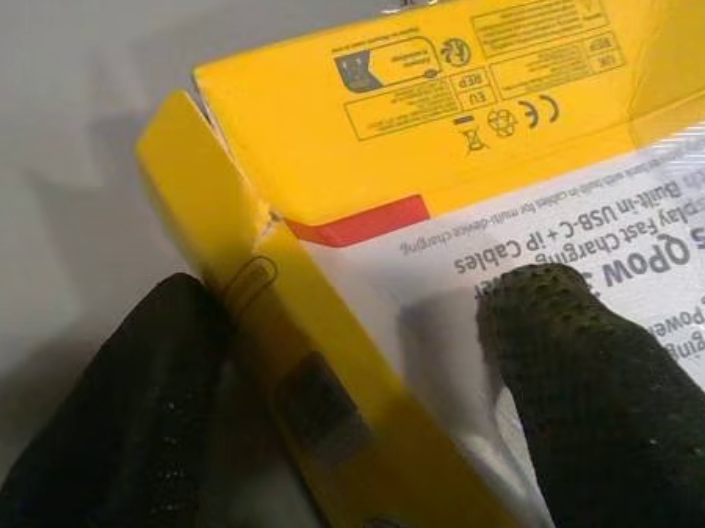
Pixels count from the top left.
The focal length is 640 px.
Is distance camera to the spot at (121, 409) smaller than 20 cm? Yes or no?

yes

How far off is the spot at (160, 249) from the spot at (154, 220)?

0.6 cm

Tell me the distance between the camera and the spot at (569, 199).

12.3 cm

